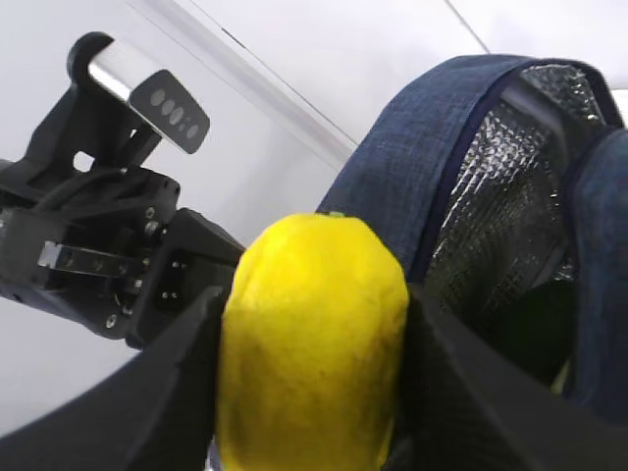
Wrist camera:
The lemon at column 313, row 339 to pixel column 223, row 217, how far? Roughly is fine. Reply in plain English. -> It comes to 32 inches.
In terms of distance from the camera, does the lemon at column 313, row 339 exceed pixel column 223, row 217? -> no
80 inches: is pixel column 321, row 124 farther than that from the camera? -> no
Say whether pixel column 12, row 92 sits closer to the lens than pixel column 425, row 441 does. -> no
